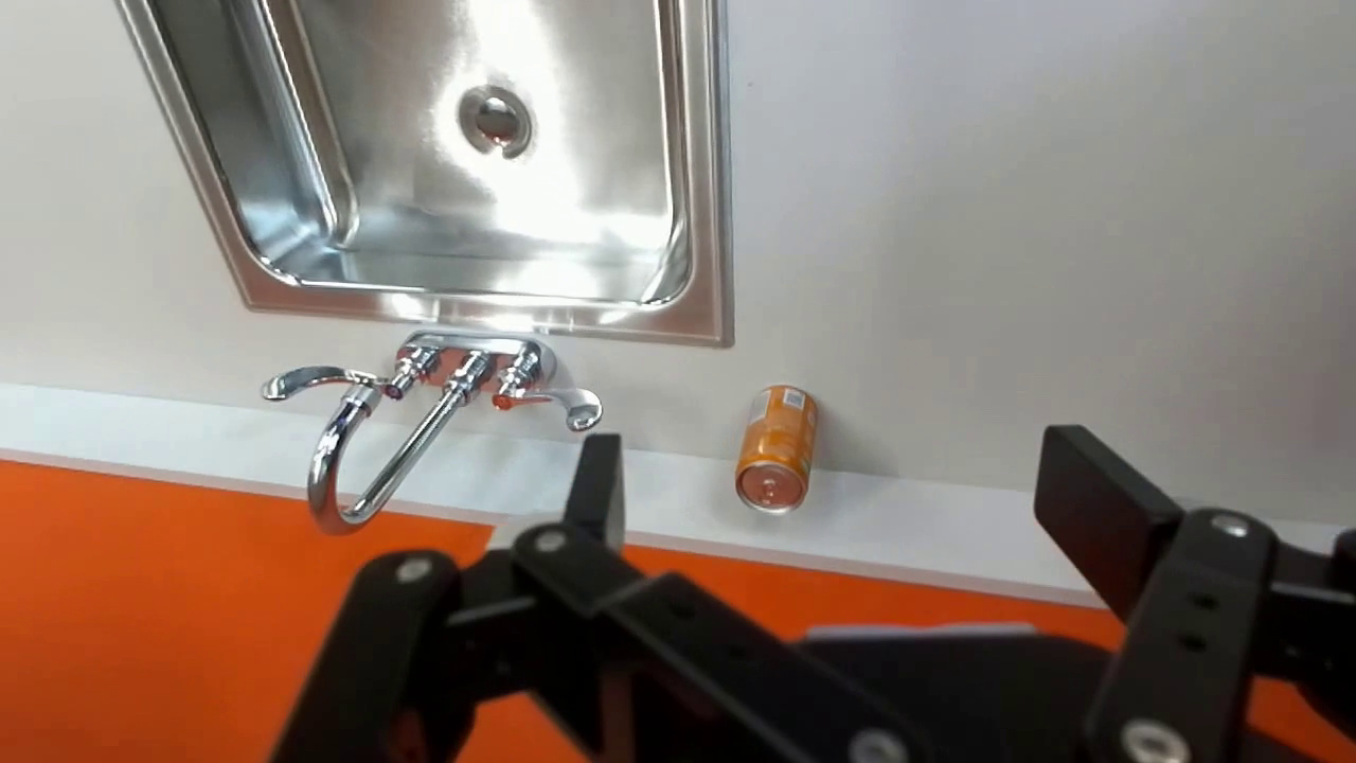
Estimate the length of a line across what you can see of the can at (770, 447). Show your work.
Physical span ≈ 5.5 cm
Opposite edges: (743, 443), (812, 454)
Span in the image = √((812 - 743)² + (454 - 443)²) = 70 px
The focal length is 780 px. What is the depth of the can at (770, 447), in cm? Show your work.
Distance = focal length × physical span / span in the image = 780 × 5.5 / 70 = 61.3 cm
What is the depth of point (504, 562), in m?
0.118
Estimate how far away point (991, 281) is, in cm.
57.7
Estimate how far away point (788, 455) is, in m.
0.605
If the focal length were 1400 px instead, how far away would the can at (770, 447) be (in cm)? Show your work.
Distance = focal length × physical span / span in the image = 1400 × 5.5 / 70 = 110.0 cm
